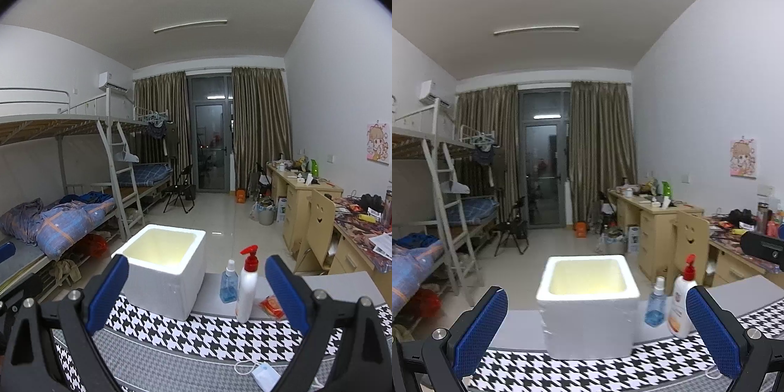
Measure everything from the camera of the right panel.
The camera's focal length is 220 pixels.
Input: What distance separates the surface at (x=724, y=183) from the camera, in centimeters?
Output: 162.3 centimeters
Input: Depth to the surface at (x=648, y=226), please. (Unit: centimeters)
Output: 200.5 centimeters
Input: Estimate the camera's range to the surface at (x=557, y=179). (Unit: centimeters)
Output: 396.5 centimeters
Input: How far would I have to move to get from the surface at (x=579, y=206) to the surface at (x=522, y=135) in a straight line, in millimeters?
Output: 1689 millimeters
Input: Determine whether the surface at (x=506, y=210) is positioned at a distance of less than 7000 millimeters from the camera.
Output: yes
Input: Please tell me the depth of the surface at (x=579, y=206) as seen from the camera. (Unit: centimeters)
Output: 383.9 centimeters
